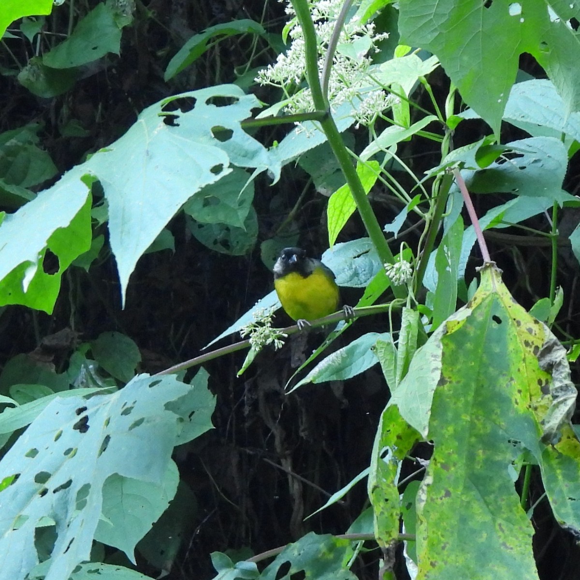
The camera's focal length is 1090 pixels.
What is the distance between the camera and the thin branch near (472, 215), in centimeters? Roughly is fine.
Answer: Approx. 82 cm.
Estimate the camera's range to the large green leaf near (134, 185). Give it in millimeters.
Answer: Approx. 678 mm.
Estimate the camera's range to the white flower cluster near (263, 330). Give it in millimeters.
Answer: Approx. 943 mm.
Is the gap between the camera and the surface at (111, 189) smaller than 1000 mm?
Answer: Yes.
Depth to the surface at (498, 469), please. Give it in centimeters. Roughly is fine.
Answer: Approx. 70 cm.
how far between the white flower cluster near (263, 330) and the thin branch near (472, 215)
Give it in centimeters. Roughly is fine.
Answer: Approx. 22 cm.
